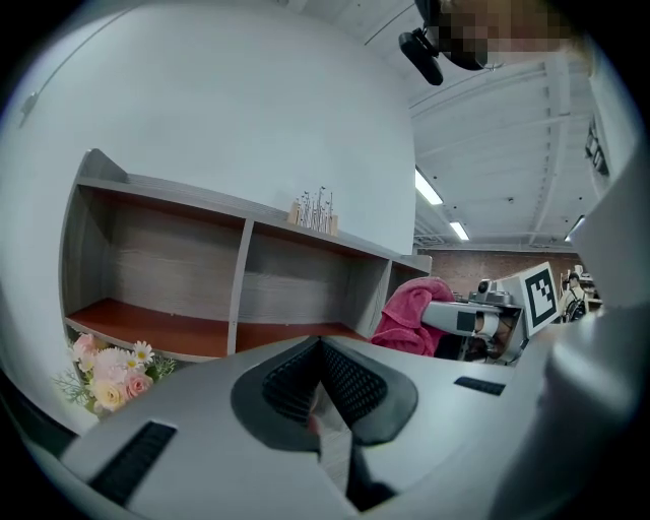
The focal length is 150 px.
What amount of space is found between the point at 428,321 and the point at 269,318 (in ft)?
1.058

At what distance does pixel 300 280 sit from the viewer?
1.240ft

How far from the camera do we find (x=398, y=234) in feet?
1.929

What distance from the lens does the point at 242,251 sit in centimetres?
19.1

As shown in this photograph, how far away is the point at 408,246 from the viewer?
2.080ft

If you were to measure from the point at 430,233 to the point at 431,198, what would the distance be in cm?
312.2

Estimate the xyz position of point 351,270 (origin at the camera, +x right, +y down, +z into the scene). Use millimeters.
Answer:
(83, 33, 455)

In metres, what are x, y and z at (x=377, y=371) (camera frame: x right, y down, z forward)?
(0.025, 0.053, 0.061)

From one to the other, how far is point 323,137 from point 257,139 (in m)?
0.200

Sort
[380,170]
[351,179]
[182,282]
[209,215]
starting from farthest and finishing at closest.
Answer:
1. [380,170]
2. [351,179]
3. [182,282]
4. [209,215]

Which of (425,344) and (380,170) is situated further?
(380,170)

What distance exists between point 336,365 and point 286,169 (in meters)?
0.403

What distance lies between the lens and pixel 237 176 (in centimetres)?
28.6

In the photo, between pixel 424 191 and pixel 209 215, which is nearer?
pixel 209 215

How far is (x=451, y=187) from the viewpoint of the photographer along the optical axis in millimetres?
2142

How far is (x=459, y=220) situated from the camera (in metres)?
3.240

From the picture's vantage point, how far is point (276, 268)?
1.138 feet

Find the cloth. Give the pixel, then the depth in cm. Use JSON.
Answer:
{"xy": [408, 315], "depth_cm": 14.5}
